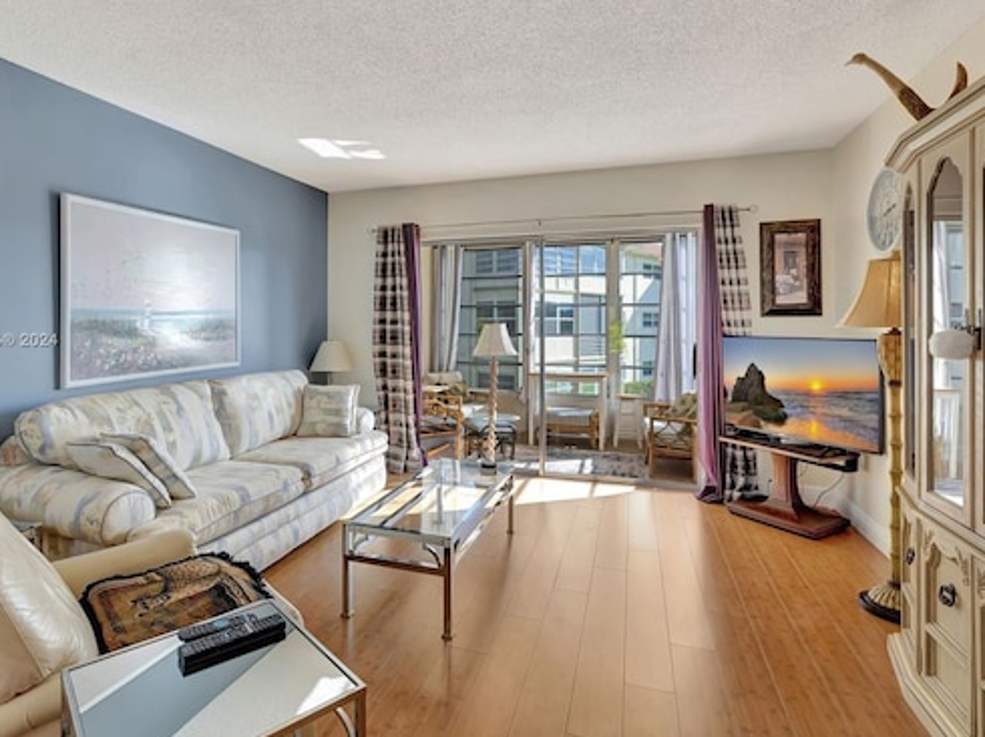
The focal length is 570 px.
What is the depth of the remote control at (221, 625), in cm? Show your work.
Opposite edges: (177, 637), (259, 614)
Actual span parallel to the image plane ≈ 21.3 cm
Span in pixels = √((259 − 177)² + (637 − 614)²) = 85 px
Distance from the camera = focal length × actual span / span in pixels = 570 × 21.3 / 85 = 142.8 cm
